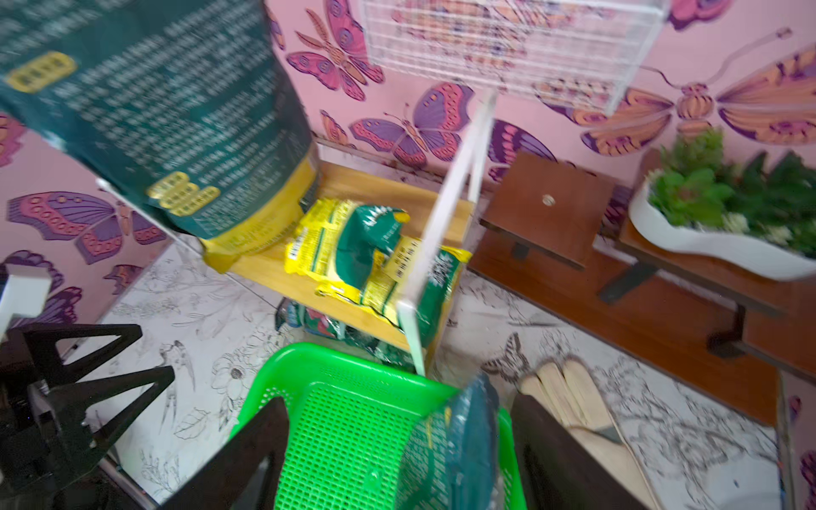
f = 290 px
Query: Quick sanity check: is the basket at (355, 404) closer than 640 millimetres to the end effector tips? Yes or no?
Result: Yes
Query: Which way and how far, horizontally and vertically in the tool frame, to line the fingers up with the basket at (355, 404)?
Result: 77 millimetres to the left, then 332 millimetres down
